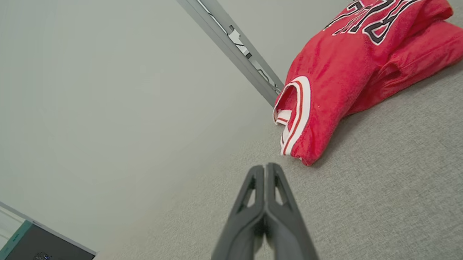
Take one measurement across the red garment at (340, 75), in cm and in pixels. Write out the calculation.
Physical size ≈ 23.8 cm
Opposite edges: (275, 122), (446, 1)
Apparent size = √((446 - 275)² + (122 - 1)²) = 209 px
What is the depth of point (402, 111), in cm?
24.0
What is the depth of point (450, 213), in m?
0.161
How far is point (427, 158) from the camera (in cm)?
19.4
